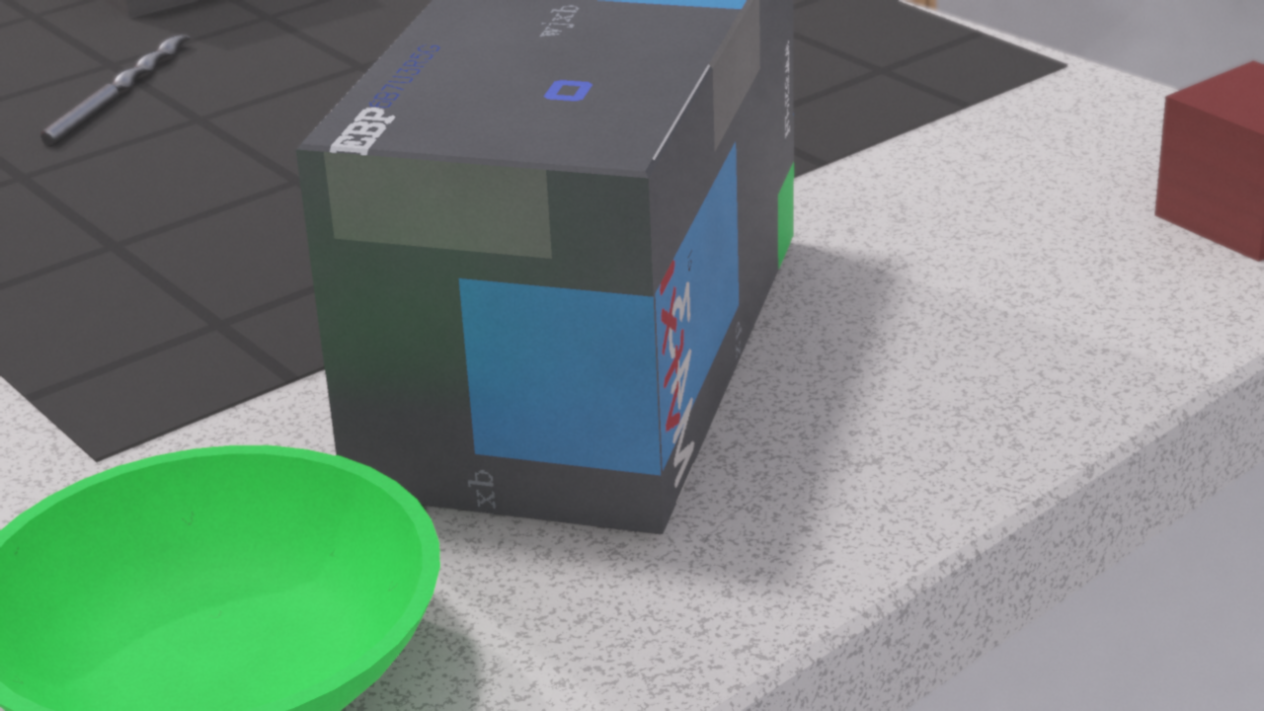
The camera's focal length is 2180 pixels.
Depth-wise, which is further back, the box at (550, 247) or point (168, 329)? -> Point (168, 329).
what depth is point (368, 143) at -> 38.0 centimetres.
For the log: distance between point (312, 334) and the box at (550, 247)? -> 11.2 centimetres.
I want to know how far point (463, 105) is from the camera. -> 39.2 centimetres.
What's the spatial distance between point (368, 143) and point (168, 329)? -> 11.7 centimetres.
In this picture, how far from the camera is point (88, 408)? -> 45.1 centimetres.
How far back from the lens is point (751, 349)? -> 46.2 centimetres.
